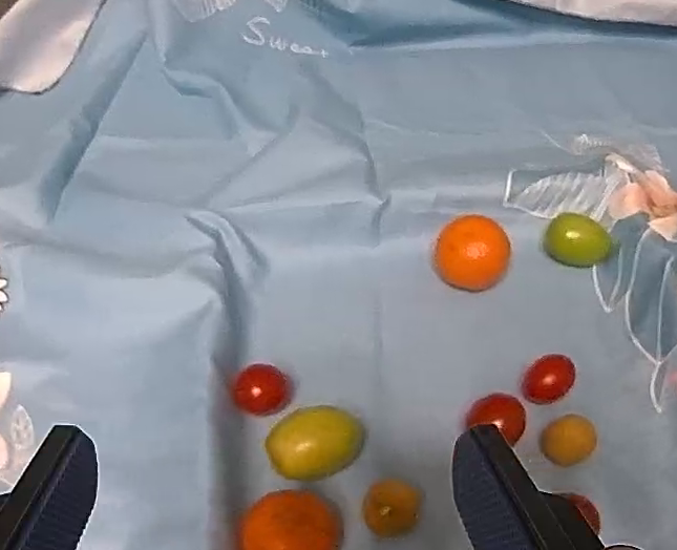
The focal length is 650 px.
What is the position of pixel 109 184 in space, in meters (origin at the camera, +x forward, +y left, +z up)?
(0.470, 0.174, 0.070)

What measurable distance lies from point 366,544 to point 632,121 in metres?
0.419

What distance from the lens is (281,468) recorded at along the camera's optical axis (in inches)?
11.75

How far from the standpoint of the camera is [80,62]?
0.595 metres

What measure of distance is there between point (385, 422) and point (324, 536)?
8.5 centimetres

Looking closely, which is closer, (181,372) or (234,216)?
(181,372)

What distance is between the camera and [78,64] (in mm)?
592

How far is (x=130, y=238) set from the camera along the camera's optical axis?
15.74 inches

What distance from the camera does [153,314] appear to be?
1.181 ft

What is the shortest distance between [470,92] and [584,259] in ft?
0.738

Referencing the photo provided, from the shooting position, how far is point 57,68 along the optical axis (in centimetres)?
60.3

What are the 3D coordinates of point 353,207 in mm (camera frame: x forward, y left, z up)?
(412, -10, 43)

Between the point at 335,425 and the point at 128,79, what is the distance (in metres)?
0.409

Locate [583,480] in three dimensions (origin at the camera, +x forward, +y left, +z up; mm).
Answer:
(303, -126, -104)

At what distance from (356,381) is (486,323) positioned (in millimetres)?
88

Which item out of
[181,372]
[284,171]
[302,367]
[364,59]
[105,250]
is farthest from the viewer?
[364,59]

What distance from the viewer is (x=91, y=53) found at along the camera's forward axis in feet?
1.938

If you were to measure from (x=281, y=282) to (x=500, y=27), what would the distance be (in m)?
0.409

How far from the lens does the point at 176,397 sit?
0.322 metres

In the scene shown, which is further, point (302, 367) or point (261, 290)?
point (261, 290)

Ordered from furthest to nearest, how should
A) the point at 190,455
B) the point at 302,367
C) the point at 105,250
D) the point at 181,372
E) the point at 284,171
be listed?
the point at 284,171, the point at 105,250, the point at 302,367, the point at 181,372, the point at 190,455

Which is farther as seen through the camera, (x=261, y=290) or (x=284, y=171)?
(x=284, y=171)

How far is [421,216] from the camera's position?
0.419 metres
